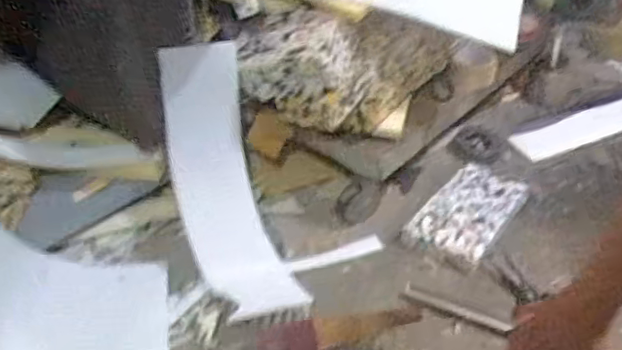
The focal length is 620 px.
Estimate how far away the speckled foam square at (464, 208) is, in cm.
126.2
